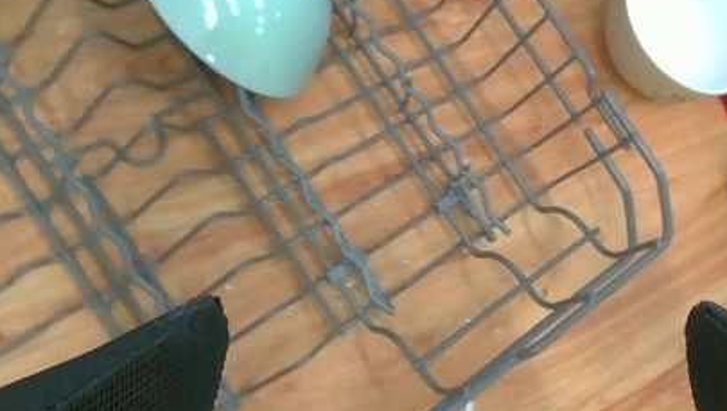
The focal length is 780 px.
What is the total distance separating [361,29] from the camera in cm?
51.5

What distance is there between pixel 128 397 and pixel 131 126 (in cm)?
36.9

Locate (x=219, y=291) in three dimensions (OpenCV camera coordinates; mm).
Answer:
(-79, 48, 446)

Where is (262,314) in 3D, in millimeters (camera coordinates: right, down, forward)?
(-55, 62, 446)

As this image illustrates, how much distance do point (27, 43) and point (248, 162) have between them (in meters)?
0.135

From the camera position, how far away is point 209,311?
13.9 cm

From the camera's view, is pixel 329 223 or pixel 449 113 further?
pixel 449 113

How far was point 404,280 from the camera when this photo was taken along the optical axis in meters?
0.478

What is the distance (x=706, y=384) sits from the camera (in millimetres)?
128

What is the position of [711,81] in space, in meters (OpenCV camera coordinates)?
(0.250, -0.089, 0.532)

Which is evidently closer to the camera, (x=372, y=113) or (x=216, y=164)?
(x=216, y=164)

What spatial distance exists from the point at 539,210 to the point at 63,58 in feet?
0.996

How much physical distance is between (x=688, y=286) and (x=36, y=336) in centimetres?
41.9

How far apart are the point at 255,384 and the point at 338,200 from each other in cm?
11.9

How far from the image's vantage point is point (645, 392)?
1.659 ft

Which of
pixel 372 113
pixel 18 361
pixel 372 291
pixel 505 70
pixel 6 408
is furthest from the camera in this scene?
pixel 505 70

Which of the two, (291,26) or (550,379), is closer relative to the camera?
(291,26)

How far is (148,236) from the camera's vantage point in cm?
44.3

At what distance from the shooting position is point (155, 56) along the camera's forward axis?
1.546 feet

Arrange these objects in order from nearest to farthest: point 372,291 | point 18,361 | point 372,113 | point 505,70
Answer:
point 18,361
point 372,291
point 372,113
point 505,70

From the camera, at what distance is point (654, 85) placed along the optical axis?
0.525 meters

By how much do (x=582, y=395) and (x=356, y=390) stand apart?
0.153 meters

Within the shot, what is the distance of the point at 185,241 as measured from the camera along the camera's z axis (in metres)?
0.448
